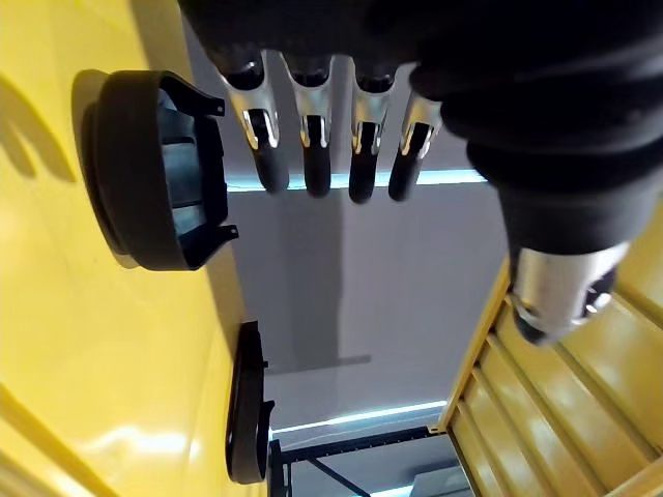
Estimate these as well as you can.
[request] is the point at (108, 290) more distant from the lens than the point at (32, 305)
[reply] Yes.
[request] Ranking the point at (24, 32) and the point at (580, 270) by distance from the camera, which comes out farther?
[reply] point at (24, 32)
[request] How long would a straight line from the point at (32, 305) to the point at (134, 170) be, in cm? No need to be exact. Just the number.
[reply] 8
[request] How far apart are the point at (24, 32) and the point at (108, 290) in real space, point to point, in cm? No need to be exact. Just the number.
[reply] 12
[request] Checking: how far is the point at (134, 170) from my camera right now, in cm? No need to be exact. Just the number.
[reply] 18
